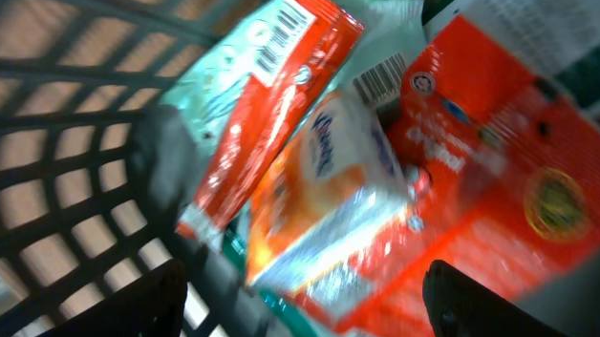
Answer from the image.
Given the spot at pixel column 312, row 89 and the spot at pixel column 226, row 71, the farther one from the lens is the spot at pixel column 226, row 71.
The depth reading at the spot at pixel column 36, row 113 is 126 mm.
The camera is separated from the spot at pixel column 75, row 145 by 156 mm.
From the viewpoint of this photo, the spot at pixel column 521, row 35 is 123 mm away.
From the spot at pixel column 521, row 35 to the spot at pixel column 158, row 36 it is 146 mm.
